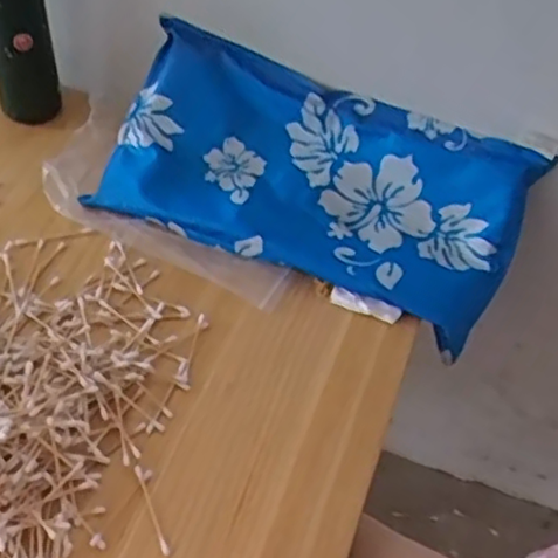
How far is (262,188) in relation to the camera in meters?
0.649

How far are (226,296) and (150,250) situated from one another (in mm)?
81

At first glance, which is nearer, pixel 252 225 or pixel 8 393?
pixel 8 393

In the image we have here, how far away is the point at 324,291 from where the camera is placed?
61.6 centimetres

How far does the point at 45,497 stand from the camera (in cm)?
48.4

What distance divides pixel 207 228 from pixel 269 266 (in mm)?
62

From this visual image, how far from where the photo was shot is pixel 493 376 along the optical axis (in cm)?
79.5

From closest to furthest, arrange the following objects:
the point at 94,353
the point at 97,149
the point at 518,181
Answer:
the point at 94,353 < the point at 518,181 < the point at 97,149

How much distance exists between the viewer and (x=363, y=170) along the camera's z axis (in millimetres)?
639

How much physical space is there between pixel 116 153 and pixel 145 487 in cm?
31.4

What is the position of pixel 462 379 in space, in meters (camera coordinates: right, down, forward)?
(0.200, 0.112, 0.815)

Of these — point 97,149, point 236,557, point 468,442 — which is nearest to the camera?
point 236,557

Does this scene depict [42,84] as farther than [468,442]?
No

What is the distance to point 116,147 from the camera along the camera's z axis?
2.211 ft

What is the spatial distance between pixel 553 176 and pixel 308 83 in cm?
21.2

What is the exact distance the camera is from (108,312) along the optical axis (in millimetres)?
587

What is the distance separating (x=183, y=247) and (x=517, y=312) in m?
0.332

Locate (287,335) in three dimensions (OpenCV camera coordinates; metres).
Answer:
(0.006, 0.046, 0.592)

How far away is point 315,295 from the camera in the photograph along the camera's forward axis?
0.615 meters

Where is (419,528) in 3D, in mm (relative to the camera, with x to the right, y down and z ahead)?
(180, 320, 931)

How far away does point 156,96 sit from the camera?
66.1 cm

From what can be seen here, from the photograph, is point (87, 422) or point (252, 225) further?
point (252, 225)

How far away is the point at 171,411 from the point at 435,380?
387mm
